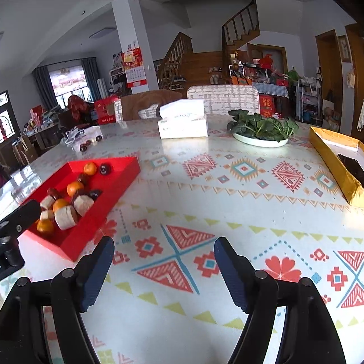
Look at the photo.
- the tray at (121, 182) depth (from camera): 0.29m
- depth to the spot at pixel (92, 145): 0.59m
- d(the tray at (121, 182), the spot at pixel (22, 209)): 0.20m
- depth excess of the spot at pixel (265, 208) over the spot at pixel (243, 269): 0.15m
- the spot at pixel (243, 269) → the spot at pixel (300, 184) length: 0.26m
